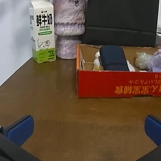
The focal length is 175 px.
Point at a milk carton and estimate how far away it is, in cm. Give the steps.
Pixel: (41, 29)
Edges: (30, 30), (54, 29)
Apparent span = sqrt((54 - 30)**2 + (30 - 29)**2) = 24 px
Real span ~ 8.4 cm
Depth = focal length * real span / apparent span = 175 * 8.4 / 24 = 61.2 cm
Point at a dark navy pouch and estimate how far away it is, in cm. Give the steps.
Pixel: (112, 58)
Edges: (99, 58), (126, 58)
Apparent span = 126 - 99 = 27 px
Real span ~ 7.5 cm
Depth = focal length * real span / apparent span = 175 * 7.5 / 27 = 48.6 cm
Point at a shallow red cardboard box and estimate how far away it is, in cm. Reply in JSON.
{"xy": [136, 85], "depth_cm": 40.1}
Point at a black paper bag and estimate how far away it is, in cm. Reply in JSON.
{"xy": [122, 9], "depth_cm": 57.5}
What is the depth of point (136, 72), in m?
0.386
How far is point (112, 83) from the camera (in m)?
0.397
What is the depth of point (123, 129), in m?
0.314
